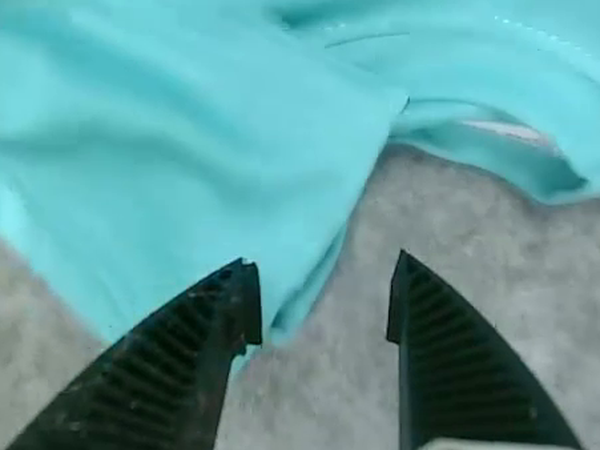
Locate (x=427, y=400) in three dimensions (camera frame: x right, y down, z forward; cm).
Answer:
(1.9, 2.6, 9.2)

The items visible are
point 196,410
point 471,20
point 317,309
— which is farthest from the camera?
point 317,309

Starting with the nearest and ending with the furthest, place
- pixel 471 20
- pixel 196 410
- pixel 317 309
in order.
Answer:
pixel 196 410, pixel 471 20, pixel 317 309

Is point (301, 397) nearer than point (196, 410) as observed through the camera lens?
No

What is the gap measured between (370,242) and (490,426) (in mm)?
100

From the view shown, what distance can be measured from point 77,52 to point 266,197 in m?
0.053

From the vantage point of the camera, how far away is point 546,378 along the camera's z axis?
202 millimetres

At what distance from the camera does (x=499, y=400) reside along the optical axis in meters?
0.091

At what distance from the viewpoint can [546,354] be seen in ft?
0.650

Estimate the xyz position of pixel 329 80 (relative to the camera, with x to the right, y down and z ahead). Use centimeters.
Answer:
(0.7, -3.3, 13.6)

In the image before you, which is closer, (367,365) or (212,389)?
(212,389)

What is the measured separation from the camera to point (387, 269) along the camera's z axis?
0.610 feet

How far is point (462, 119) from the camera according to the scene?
0.138 meters

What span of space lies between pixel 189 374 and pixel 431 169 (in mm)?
102

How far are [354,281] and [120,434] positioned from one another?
11.0 cm

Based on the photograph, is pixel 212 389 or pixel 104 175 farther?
pixel 104 175

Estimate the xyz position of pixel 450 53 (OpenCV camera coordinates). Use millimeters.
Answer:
(33, -38, 133)

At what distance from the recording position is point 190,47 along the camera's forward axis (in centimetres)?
13.3

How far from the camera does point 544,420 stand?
3.42 inches

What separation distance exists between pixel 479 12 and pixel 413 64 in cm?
1.8

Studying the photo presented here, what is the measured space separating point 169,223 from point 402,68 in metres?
0.065

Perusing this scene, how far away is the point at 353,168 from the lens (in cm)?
14.1

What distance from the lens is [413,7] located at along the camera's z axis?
5.16 inches
